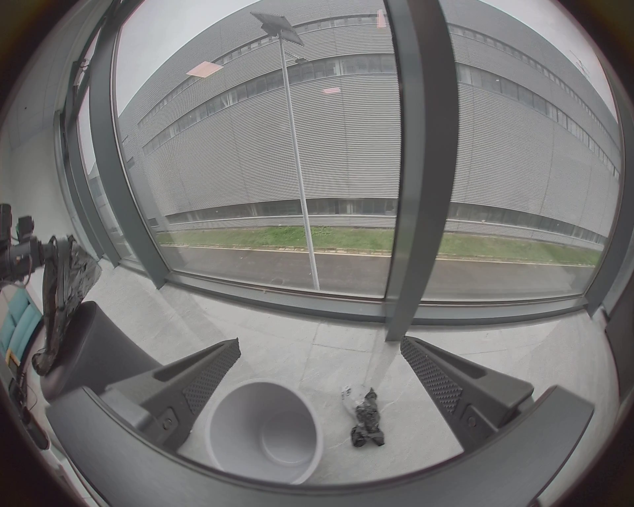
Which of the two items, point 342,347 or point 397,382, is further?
point 342,347

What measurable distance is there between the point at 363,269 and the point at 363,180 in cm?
31.6

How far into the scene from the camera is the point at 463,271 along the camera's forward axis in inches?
20.04

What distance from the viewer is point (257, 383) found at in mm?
294

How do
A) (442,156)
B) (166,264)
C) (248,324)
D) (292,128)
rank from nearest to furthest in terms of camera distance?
(442,156) < (292,128) < (248,324) < (166,264)

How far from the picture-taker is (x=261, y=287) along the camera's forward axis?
2.664ft

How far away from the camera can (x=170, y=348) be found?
58.5cm

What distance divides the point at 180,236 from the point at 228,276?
356 millimetres

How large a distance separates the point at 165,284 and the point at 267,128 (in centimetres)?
125.8

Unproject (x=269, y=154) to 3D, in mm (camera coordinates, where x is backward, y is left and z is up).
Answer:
(-459, 140, 298)

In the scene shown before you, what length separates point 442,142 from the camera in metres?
0.213

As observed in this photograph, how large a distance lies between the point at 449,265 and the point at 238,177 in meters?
0.792

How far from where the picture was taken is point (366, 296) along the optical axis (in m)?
0.683

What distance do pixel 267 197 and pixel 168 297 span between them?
37.98 inches

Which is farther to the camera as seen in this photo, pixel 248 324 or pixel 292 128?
pixel 248 324

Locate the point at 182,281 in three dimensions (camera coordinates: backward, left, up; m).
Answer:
(-0.929, 0.862, -0.173)

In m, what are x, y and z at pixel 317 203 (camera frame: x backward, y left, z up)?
(-0.518, -0.003, 0.157)

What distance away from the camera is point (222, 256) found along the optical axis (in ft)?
2.576

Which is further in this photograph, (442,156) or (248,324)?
(248,324)

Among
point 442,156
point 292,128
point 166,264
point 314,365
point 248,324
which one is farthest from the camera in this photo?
point 166,264

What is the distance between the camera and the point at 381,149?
382 mm

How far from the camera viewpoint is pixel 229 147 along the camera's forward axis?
1.532 ft

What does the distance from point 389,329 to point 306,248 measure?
0.407 metres
